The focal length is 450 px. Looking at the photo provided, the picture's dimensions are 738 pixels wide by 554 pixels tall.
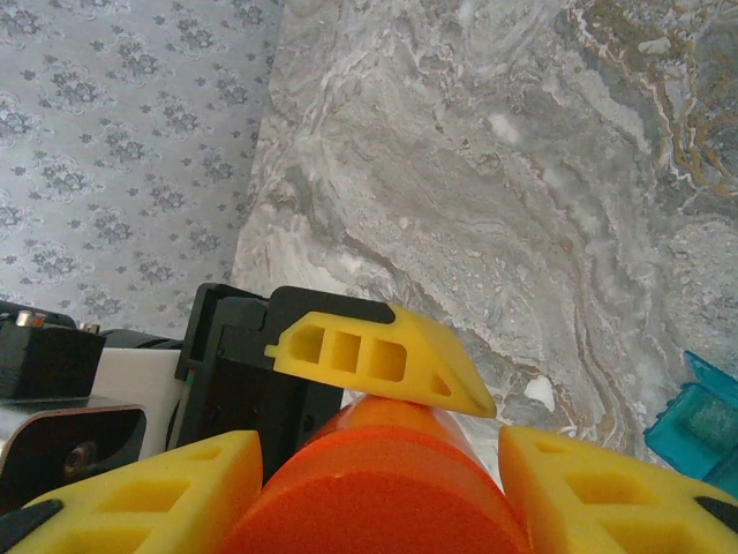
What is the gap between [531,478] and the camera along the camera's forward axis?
7.1cm

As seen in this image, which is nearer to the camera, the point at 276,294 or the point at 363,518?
the point at 363,518

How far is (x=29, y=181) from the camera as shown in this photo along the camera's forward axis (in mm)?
568

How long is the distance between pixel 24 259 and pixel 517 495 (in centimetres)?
70.6

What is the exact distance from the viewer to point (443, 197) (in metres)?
0.355

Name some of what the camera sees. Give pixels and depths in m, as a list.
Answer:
- bottle [381, 496]: 0.060 m

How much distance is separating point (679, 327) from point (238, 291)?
21.1 centimetres

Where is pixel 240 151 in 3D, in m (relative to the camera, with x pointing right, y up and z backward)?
(-0.205, 0.198, -0.707)

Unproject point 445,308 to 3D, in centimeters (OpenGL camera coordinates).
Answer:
(5.7, -2.4, -34.4)

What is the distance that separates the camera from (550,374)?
10.75 inches

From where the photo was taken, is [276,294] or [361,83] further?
[361,83]

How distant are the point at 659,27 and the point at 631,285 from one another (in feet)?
0.458

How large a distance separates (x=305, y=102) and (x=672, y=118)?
0.419 meters

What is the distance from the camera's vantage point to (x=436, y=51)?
374 millimetres

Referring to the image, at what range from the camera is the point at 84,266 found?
2.072 feet

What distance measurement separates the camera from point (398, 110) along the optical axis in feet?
1.338

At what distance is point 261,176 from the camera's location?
2.080ft

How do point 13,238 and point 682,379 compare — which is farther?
point 13,238
